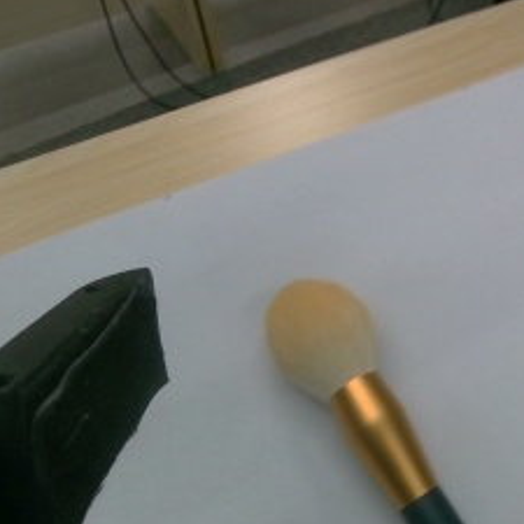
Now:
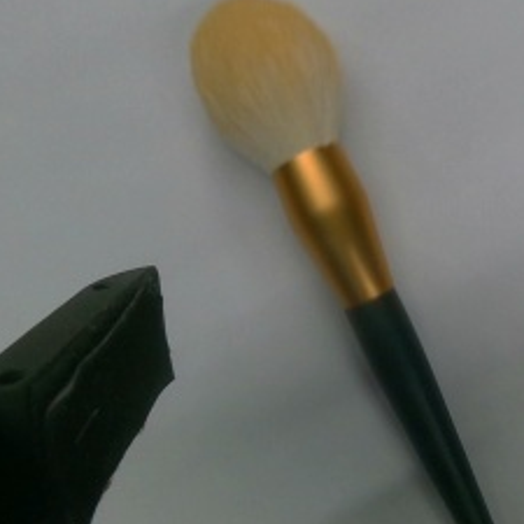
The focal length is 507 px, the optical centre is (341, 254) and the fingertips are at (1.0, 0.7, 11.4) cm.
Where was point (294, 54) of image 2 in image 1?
[341, 312]
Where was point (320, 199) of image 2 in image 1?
[368, 413]
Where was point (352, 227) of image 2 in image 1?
[397, 432]
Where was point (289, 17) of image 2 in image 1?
[335, 290]
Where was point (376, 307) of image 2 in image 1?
[425, 501]
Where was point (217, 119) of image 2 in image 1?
[286, 364]
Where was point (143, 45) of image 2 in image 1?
[225, 323]
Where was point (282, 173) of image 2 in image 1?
[338, 397]
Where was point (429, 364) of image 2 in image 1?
out of view
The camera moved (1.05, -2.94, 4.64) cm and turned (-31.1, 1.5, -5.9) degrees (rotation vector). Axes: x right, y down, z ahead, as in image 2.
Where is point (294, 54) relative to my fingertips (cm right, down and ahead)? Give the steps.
In image 1: (341, 312)
Lens distortion: small
Corrected for the turn = (341, 312) rotated by (31.1, -1.5, 5.9) degrees = (336, 22)
Disparity in x = 336 - 294 = 42 px
Pixels from centre = 336 - 341 = -5 px
Depth = (focal length * move right - pixels from centre * move ahead) / disparity = (507 * 1.05 - (-5) * 4.64) / 42 = (532.35 - (-23.2)) / 42 = 555.55 / 42 = 13.2 cm
Right of the camera = (x - centre x) * depth / focal length = (294 - 341) * 13.2 / 507 = -1.2 cm
Down from the camera = (y - centre y) * depth / focal length = (54 - 254) * 13.2 / 507 = -5.2 cm
From the fingertips = (right, down, depth) - fingertips = (-1.2, -5.2, 13.2) - (1.0, 0.7, 11.4) = (-2.2, -5.9, 1.8) cm
Between the fingers? no
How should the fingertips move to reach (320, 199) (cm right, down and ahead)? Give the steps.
In image 1: (368, 413)
Lens distortion: small
Corrected for the turn = (368, 413) rotated by (31.1, -1.5, 5.9) degrees = (352, 132)
Disparity in y = 132 - 199 = -67 px
Pixels from centre = 132 - 254 = -122 px
Depth = (focal length * move down - pixels from centre * move ahead) / disparity = (507 * (-2.94) - (-122) * 4.64) / (-67) = (-1490.58 - (-566.08)) / (-67) = -924.5 / (-67) = 13.8 cm
Right of the camera = (x - centre x) * depth / focal length = (320 - 341) * 13.8 / 507 = -0.6 cm
Down from the camera = (y - centre y) * depth / focal length = (199 - 254) * 13.8 / 507 = -1.5 cm
From the fingertips = (right, down, depth) - fingertips = (-0.6, -1.5, 13.8) - (1.0, 0.7, 11.4) = (-1.6, -2.2, 2.4) cm
Between the fingers? no
